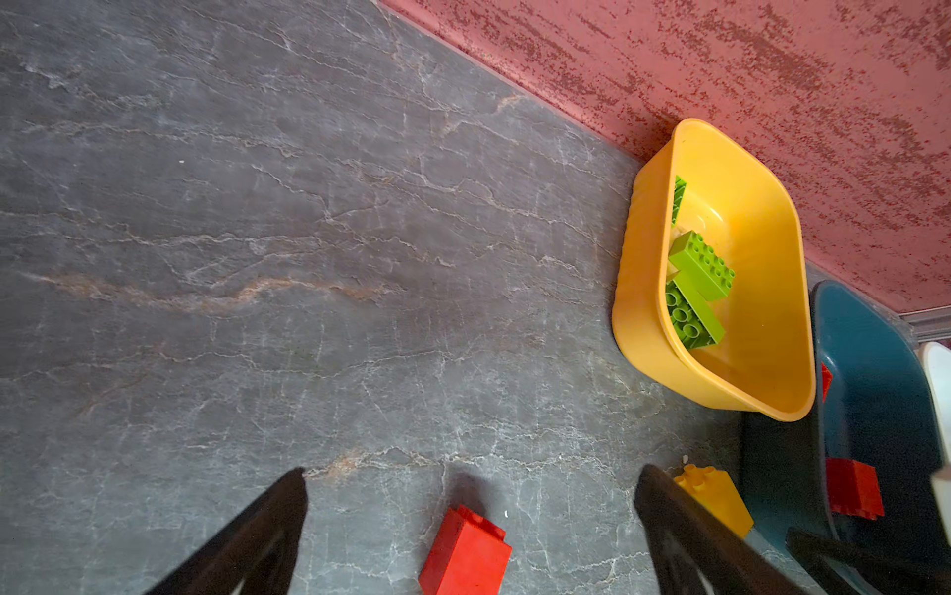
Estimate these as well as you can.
How far should I advance the hand so its fingertips are level with the green brick near (695, 259)? No need to be exact. -> 24 cm
What lateral offset do the fingertips have to make up to be aligned with the green brick near (695, 259)? No need to be exact. -> Right by 22 cm
How far past the fingertips, in the pointing direction, is the yellow tub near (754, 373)? No need to be exact. -> 18 cm
Which side would I find the yellow tub on relative to my fingers, left or right? -> Right
